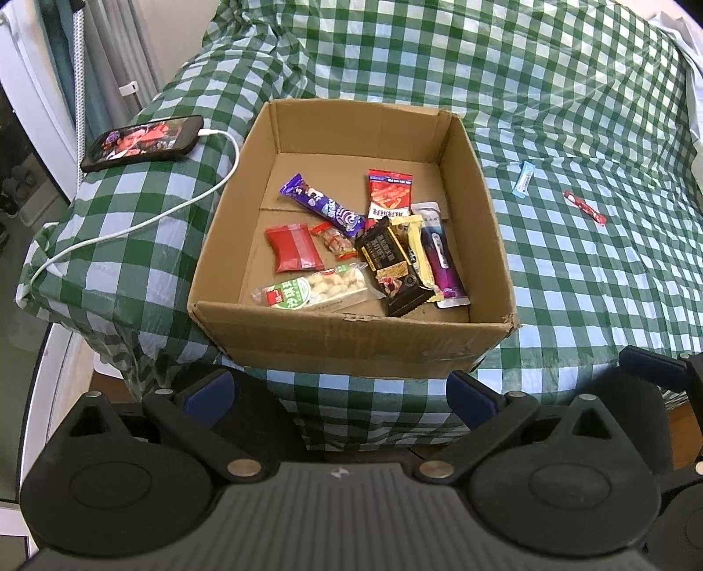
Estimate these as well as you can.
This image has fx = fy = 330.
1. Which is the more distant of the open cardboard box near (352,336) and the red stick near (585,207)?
red stick
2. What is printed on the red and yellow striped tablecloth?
It's green and white checked, not red and yellow striped
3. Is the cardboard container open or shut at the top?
It is open at the top, so its contents can be seen.
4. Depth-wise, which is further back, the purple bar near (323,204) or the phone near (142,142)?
purple bar
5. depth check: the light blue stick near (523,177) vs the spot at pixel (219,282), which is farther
light blue stick near (523,177)
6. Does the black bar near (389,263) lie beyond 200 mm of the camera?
yes
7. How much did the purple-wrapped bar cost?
Can't tell from the photo
